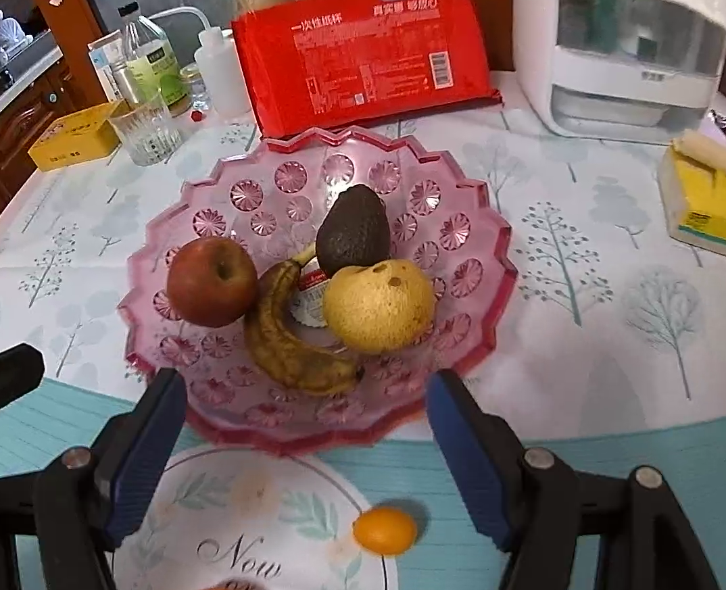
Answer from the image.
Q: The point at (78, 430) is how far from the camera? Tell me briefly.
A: 10.8 inches, roughly.
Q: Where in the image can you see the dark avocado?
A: (353, 222)
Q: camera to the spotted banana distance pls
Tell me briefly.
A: Depth: 10.3 inches.
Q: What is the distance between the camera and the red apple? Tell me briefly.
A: It's 10.2 inches away.
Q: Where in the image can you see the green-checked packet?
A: No green-checked packet in view, so I can't say.
